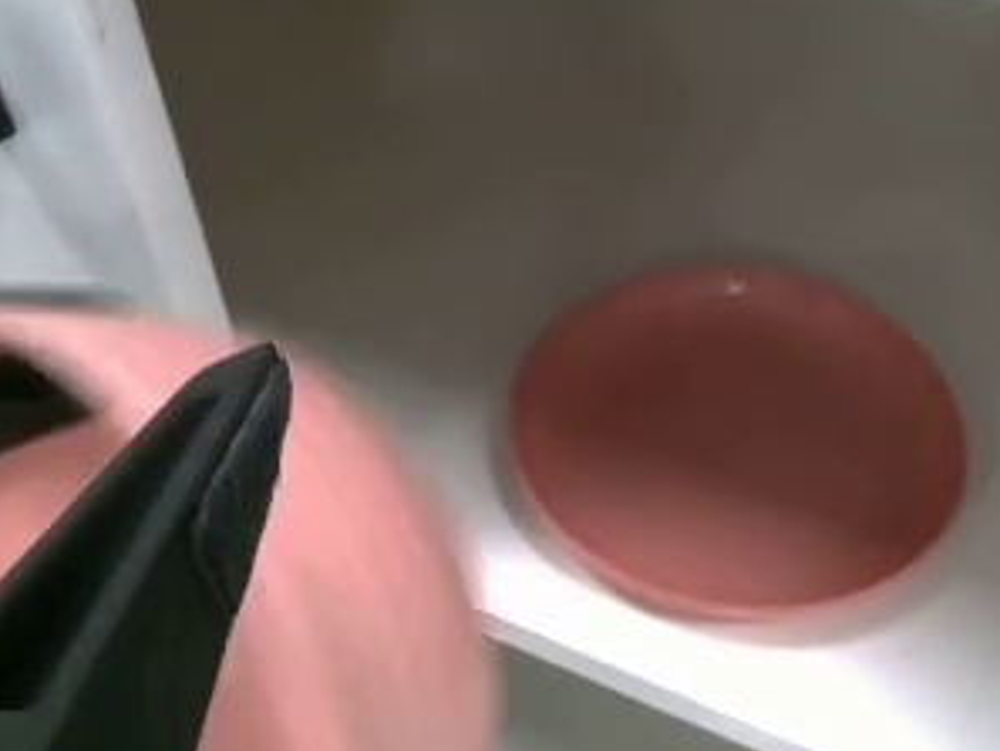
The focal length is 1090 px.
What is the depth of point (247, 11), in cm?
55.4
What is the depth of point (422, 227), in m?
0.460
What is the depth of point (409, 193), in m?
0.473
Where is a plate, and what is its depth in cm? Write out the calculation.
Location: (739, 442)
Opposite edges: (503, 444), (964, 444)
Apparent size = 964 - 503 = 461 px
Physical size ≈ 15.7 cm
Depth = focal length × physical size / apparent size = 1090 × 15.7 / 461 = 37.1 cm
